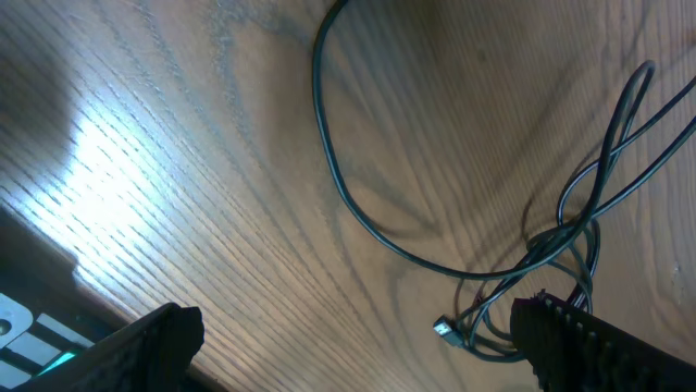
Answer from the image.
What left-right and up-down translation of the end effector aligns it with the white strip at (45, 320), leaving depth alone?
16.0 centimetres to the left; 6.7 centimetres down
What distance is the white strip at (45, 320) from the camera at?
roughly 18.3 centimetres
